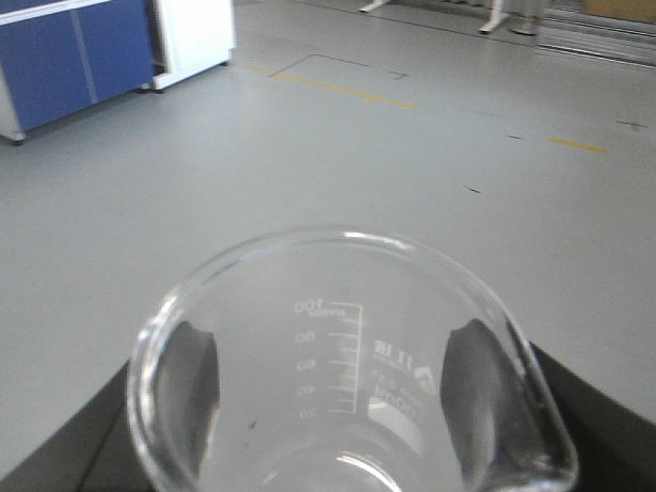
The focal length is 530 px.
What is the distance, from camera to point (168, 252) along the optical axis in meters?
1.745

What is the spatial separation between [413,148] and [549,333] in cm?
116.4

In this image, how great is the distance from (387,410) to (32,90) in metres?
2.464

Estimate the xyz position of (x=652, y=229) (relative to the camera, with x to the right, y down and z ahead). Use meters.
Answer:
(1.212, -0.061, 1.988)

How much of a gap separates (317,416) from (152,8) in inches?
114.17

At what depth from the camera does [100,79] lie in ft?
8.069

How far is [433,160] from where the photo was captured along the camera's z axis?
2.350m

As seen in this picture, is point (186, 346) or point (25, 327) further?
point (25, 327)

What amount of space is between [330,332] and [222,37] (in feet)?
10.536

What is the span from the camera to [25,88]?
2154 mm

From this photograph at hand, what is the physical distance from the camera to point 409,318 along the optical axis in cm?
16.4

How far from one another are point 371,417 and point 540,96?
10.632 feet

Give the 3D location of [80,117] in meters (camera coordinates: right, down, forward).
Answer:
(-1.180, -0.613, 2.536)

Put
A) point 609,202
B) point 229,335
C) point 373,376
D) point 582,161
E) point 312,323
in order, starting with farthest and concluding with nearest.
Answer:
point 582,161 > point 609,202 > point 229,335 > point 312,323 > point 373,376

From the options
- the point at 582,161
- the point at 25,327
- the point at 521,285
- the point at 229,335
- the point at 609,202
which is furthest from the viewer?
the point at 582,161

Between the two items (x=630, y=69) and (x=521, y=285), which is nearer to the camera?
(x=521, y=285)

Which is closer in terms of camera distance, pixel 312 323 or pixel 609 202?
pixel 312 323

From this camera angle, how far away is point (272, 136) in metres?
2.470

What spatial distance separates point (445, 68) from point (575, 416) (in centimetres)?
352.6

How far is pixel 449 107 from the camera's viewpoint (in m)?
2.853

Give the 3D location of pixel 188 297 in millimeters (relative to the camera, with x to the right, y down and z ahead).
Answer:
(-63, 23, 242)

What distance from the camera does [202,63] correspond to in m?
3.006

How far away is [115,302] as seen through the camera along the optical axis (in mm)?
1550
